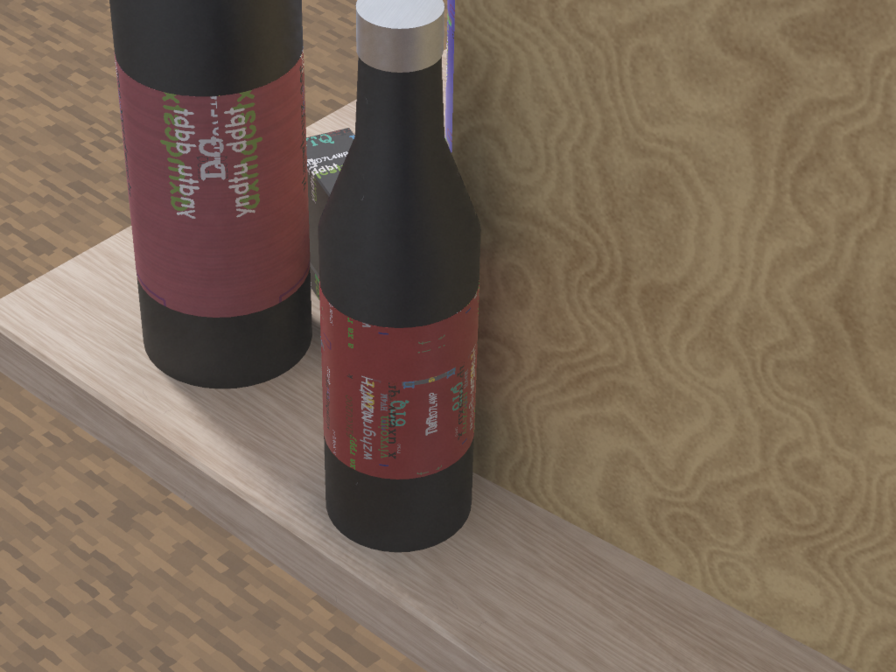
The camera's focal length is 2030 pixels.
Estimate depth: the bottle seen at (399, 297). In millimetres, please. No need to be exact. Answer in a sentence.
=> From the viewpoint of this photo, the bottle seen at (399, 297) is 728 millimeters away.
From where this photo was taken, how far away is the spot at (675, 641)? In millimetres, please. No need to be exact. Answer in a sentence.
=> Measured from the camera, the spot at (675, 641) is 775 millimeters away.
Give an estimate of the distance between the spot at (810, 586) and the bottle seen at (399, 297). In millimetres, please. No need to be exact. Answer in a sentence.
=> The vector from the spot at (810, 586) to the bottle seen at (399, 297) has a length of 189 millimeters.
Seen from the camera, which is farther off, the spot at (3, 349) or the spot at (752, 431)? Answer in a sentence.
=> As for the spot at (3, 349) and the spot at (752, 431), the farther away is the spot at (3, 349).
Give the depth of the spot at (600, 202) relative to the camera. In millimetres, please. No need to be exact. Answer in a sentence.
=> The camera is separated from the spot at (600, 202) by 723 millimeters.
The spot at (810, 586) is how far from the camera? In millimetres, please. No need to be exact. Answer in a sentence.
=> The spot at (810, 586) lies at roughly 757 millimeters from the camera.
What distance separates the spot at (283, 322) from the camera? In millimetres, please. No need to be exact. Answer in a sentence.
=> The image puts the spot at (283, 322) at a depth of 877 millimeters.
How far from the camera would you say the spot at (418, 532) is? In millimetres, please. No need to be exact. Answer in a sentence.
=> In camera coordinates, the spot at (418, 532) has a depth of 804 millimeters.
